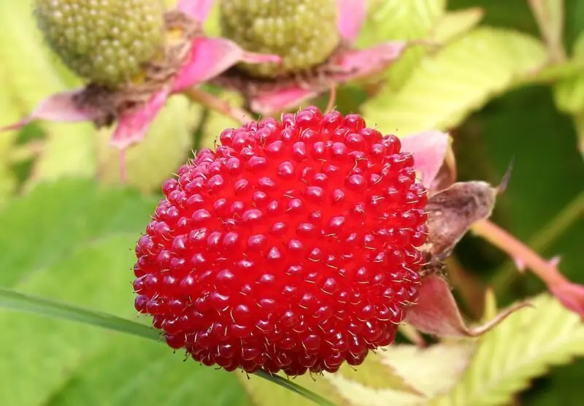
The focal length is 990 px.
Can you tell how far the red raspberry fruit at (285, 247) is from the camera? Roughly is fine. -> The depth is 66 millimetres.
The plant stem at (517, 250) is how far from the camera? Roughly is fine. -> Maybe 85 millimetres.
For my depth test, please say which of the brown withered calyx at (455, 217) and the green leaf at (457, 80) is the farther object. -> The more distant is the green leaf.
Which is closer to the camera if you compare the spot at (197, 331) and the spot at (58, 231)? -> The spot at (197, 331) is in front.
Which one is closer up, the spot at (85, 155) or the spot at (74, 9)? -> The spot at (74, 9) is nearer.
